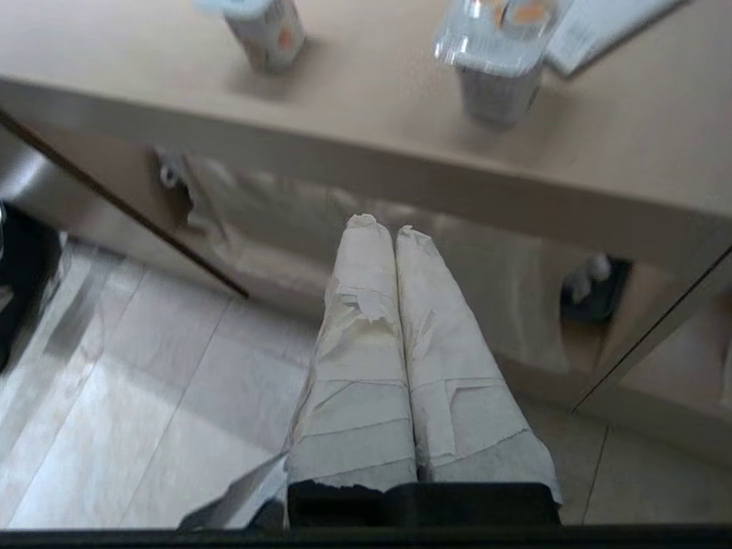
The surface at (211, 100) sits 0.40m from the camera.
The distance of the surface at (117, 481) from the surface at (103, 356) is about 0.36m.
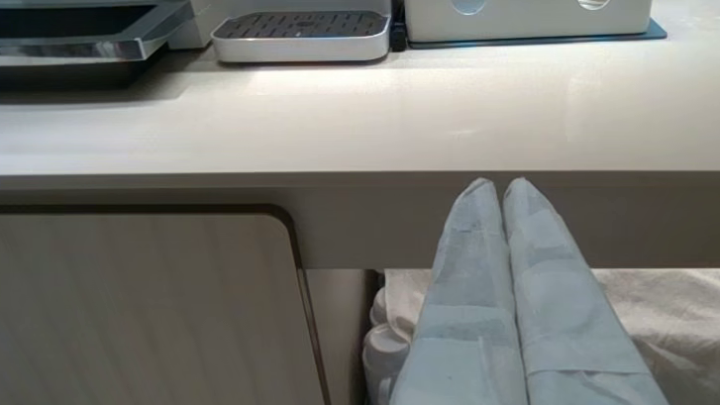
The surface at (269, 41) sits 0.71m from the camera.
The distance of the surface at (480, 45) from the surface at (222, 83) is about 0.28m.
